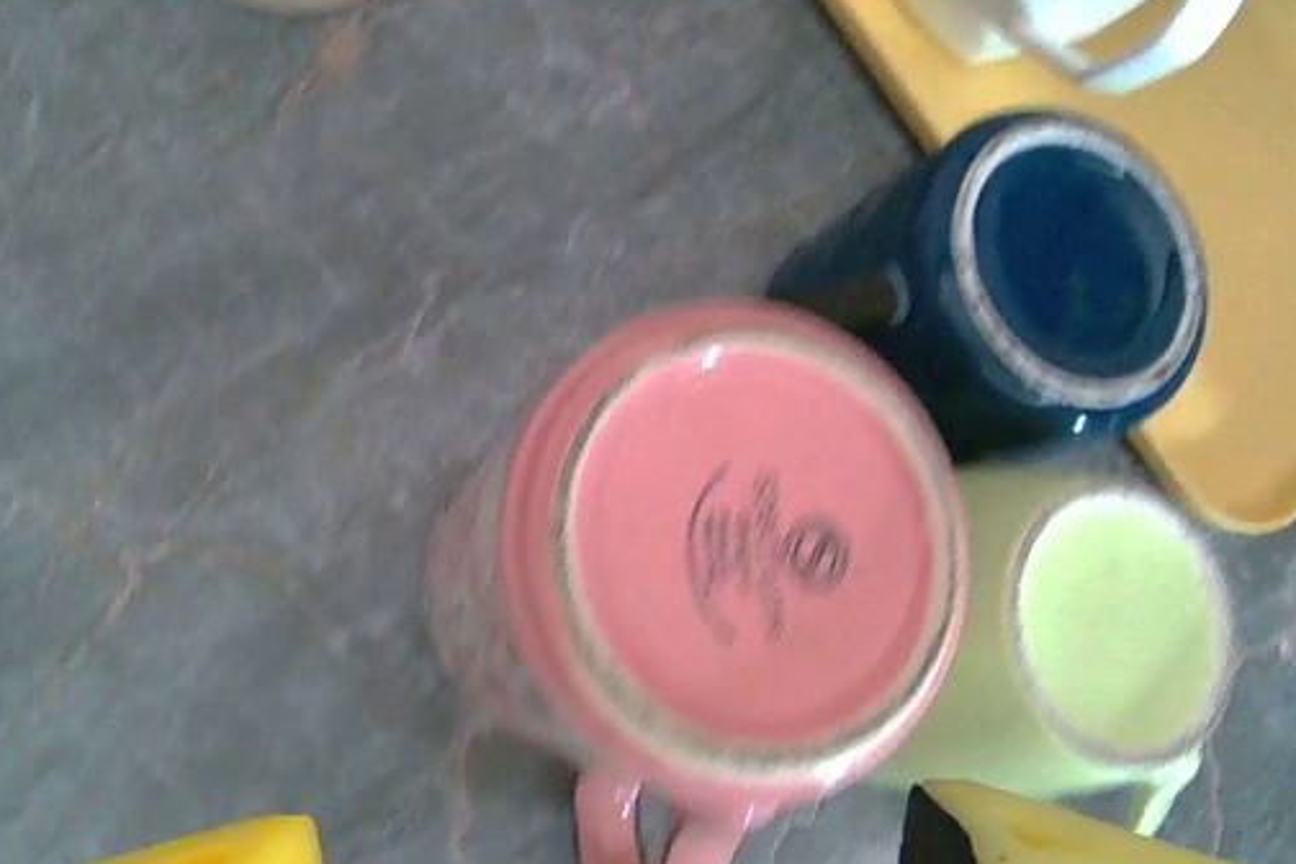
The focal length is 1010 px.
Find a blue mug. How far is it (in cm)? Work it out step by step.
Location: (1073, 268)
Opposite edges: (915, 167), (1112, 434)
Apparent size = sqrt((1112 - 915)**2 + (434 - 167)**2) = 332 px
Actual size ~ 7.8 cm
Depth = focal length * actual size / apparent size = 1010 * 7.8 / 332 = 23.7 cm
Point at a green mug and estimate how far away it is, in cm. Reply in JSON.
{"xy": [1099, 628], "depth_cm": 20.0}
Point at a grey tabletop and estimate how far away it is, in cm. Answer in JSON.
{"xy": [93, 358], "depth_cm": 25.4}
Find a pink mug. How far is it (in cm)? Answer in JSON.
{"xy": [700, 577], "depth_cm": 16.7}
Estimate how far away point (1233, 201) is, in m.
0.367
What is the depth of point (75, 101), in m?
0.264
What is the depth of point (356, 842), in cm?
25.0
